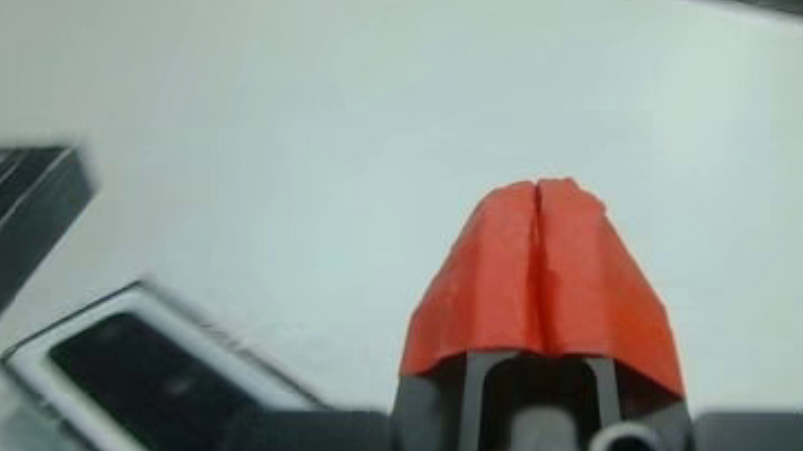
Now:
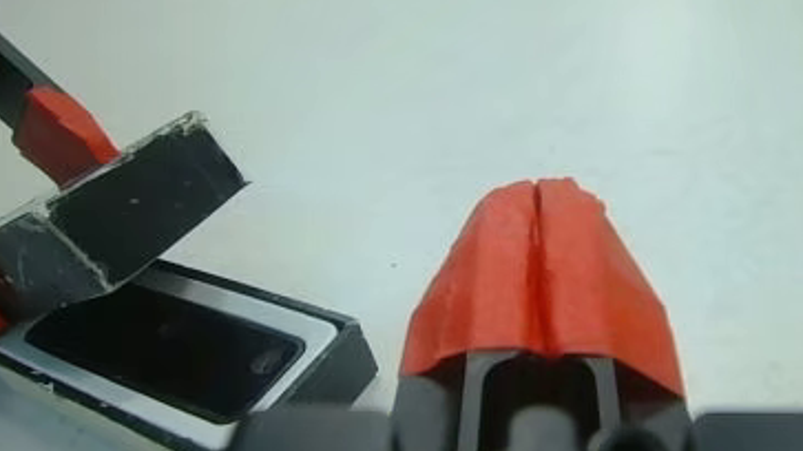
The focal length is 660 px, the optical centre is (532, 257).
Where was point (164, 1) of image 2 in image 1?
out of view
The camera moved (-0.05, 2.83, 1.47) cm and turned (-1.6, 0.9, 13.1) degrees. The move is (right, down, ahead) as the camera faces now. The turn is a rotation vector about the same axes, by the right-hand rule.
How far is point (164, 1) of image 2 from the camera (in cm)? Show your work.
Same point in image 1: out of view, so can't triangulate
Depth ≈ 55.8 cm
